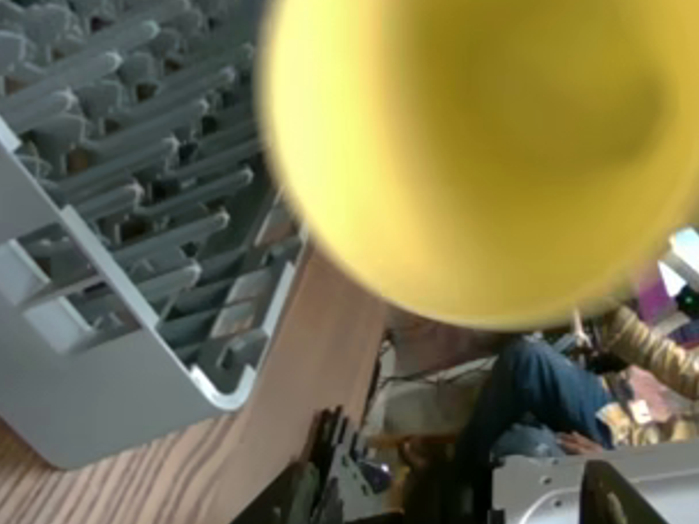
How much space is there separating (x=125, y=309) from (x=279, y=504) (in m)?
0.283

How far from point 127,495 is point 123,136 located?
0.688 feet

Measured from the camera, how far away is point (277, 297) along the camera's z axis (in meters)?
0.448

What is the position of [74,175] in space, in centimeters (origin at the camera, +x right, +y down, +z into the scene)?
(-15.1, -4.9, 44.0)

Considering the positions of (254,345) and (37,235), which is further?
(254,345)

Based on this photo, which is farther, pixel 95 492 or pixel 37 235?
pixel 95 492

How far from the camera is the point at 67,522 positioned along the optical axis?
1.322 ft

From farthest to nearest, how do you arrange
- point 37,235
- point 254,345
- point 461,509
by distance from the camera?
1. point 461,509
2. point 254,345
3. point 37,235

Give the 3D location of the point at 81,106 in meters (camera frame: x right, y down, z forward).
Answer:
(-0.167, -0.098, 0.494)

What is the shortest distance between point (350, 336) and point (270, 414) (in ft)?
0.607

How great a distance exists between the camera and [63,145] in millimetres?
461

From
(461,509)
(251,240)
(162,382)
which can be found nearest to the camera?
(162,382)

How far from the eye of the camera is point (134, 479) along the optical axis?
450 millimetres

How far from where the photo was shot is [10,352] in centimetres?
36.1

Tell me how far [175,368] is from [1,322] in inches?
3.03

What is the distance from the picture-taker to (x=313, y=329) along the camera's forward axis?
69.8 centimetres

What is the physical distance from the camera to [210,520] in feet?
1.628

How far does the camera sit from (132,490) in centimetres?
44.6

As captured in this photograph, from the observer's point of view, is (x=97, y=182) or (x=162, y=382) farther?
(x=97, y=182)

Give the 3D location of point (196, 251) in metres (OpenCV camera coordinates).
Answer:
(-0.100, -0.007, 0.517)

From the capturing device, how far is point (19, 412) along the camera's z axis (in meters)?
0.383

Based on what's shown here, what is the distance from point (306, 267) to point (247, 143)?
223 millimetres
